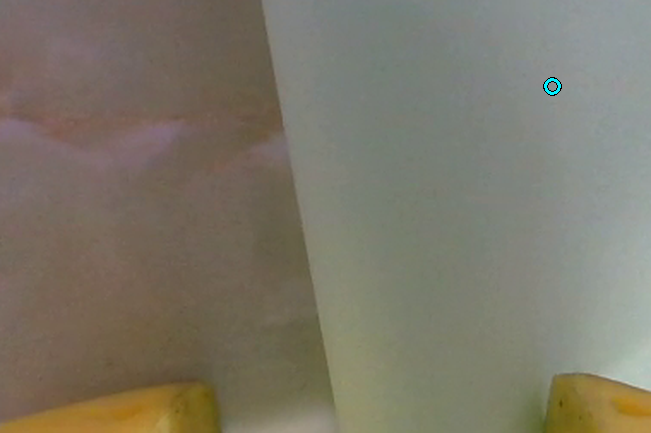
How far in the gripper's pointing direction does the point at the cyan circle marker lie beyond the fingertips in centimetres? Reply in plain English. Moving straight along its axis, the tool tip reaches the level of the point at the cyan circle marker after 1.6 centimeters.
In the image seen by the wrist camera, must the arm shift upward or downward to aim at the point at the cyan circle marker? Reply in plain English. For the jaws to point directly at the point at the cyan circle marker, the camera frame direction is up.
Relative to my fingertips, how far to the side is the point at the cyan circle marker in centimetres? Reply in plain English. Laterally, the point at the cyan circle marker lies away from the gripper tips by 2.4 centimeters to the right.
